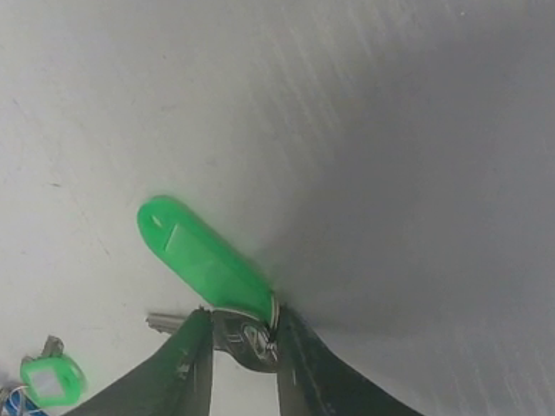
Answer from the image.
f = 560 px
depth from camera for the green-tagged key seen at [177, 235]
Use inches.
about 6.0 in
Actual length of the green-tagged key seen at [177, 235], please. Use inches.
about 1.9 in
